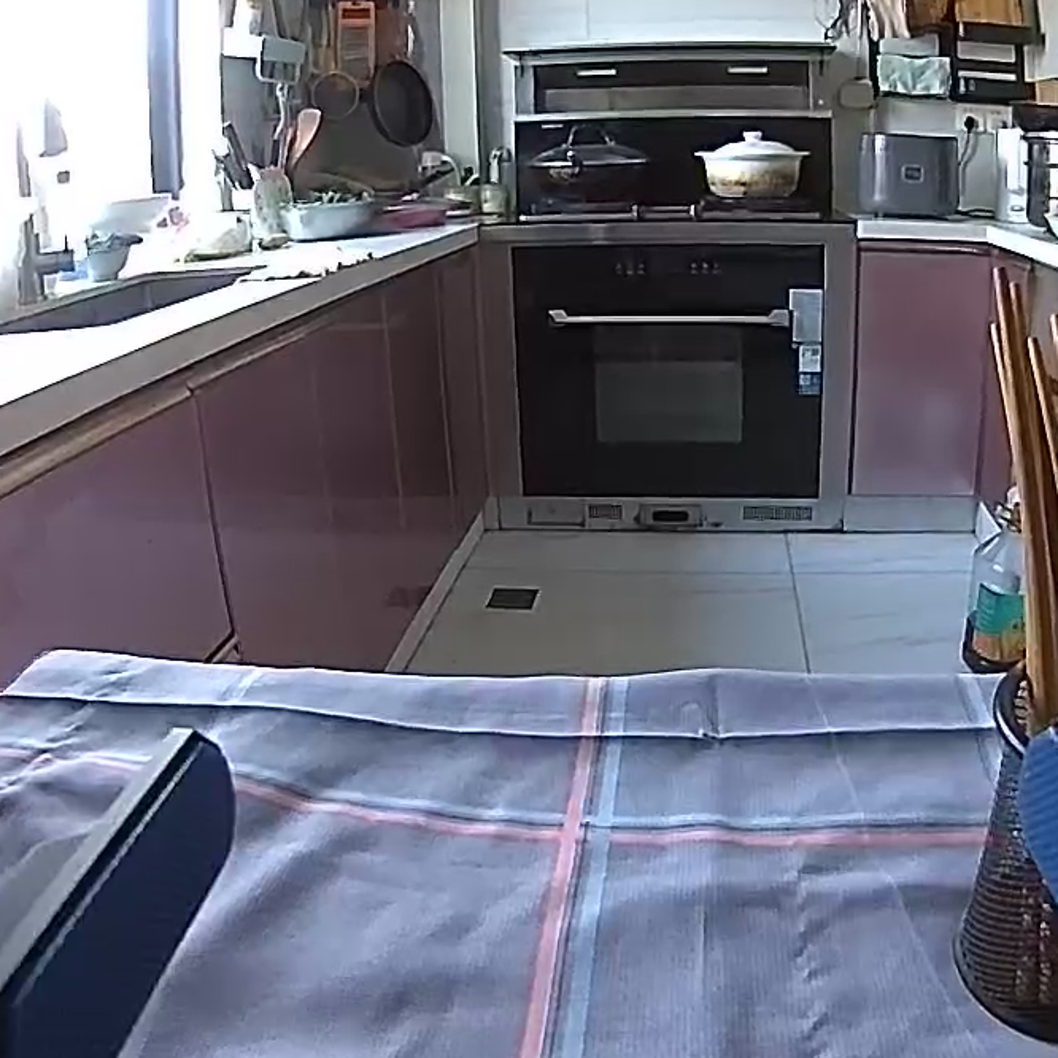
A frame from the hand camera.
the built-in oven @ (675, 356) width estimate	0.806 m
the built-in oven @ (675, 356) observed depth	2.358 m
